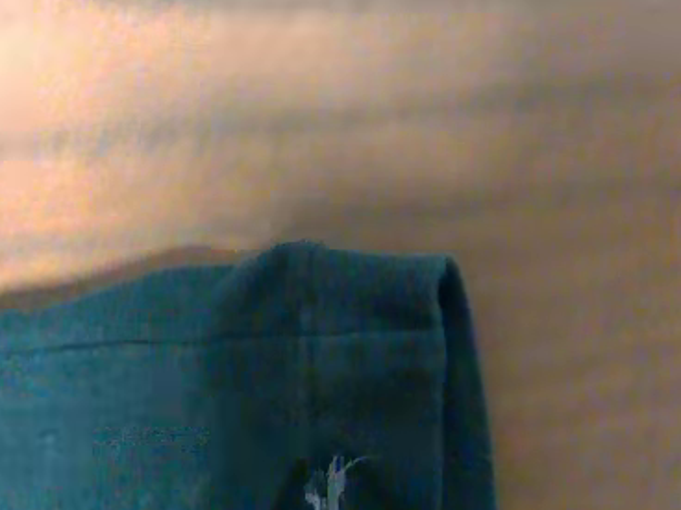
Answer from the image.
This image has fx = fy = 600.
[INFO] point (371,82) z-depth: 11 cm
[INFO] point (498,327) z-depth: 10 cm
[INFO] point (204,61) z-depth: 11 cm
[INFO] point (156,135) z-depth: 11 cm
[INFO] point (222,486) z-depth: 10 cm
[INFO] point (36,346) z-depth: 11 cm
